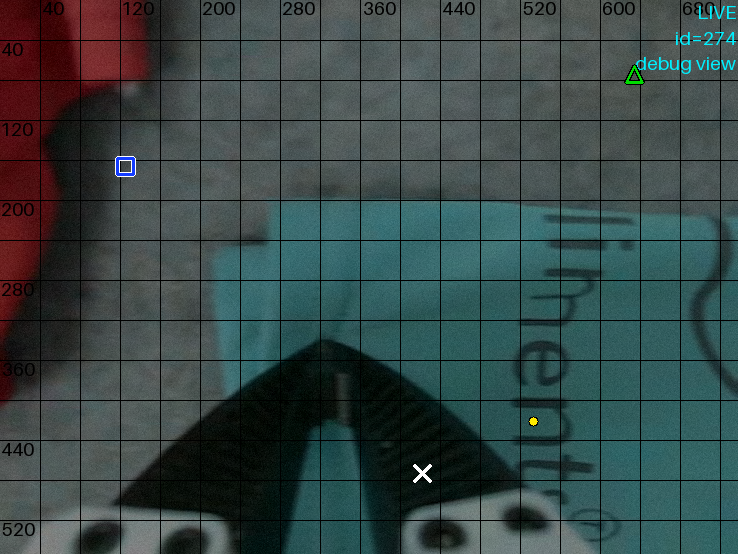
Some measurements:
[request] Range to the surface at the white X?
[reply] approximately 0.088 meters
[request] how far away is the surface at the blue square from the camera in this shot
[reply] approximately 0.125 meters
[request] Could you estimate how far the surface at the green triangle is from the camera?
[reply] approximately 0.121 meters
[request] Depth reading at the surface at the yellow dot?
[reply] approximately 0.131 meters
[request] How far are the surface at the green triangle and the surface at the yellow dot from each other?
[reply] approximately 0.086 meters
